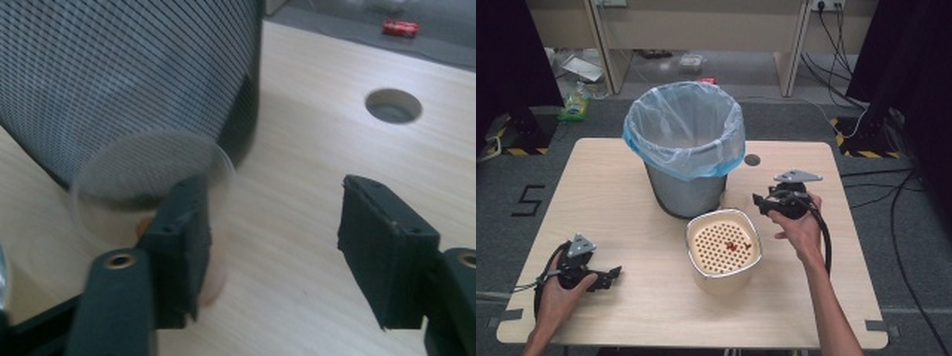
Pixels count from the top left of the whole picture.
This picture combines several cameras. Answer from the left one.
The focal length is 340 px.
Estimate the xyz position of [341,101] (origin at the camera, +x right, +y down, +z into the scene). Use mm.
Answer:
(98, -72, 318)

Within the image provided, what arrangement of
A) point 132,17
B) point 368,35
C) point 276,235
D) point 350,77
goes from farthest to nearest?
point 368,35, point 350,77, point 276,235, point 132,17

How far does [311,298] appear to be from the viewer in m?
0.211

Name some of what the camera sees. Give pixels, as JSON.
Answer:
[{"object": "clear plastic cup", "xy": [149, 165]}]

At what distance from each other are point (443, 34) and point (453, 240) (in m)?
1.657

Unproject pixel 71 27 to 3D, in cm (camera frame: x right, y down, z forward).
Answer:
(-7.0, -6.3, 14.3)

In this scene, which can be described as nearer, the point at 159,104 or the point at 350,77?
the point at 159,104

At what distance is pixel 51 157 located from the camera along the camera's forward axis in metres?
0.216

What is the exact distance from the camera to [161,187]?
0.784 ft

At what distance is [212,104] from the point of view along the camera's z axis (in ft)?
0.707

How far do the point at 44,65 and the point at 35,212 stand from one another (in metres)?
0.167

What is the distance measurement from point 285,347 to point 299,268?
0.161 ft

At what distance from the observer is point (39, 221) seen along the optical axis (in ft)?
0.897

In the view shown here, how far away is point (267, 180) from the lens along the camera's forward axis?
26.8cm

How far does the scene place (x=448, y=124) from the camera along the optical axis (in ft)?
0.958

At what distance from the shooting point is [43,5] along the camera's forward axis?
0.136m

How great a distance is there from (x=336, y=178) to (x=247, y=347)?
0.140m

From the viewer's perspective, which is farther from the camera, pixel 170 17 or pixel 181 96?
pixel 181 96
